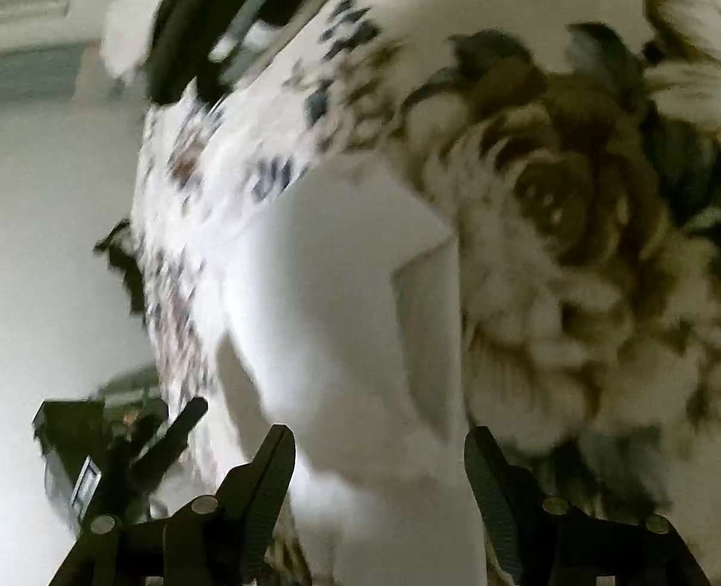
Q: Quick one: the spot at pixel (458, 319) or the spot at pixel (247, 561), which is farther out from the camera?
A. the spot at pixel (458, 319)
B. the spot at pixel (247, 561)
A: A
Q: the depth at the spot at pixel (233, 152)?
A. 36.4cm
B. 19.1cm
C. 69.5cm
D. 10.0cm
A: A
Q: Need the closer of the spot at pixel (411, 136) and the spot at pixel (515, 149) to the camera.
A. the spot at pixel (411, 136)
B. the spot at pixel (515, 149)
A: B
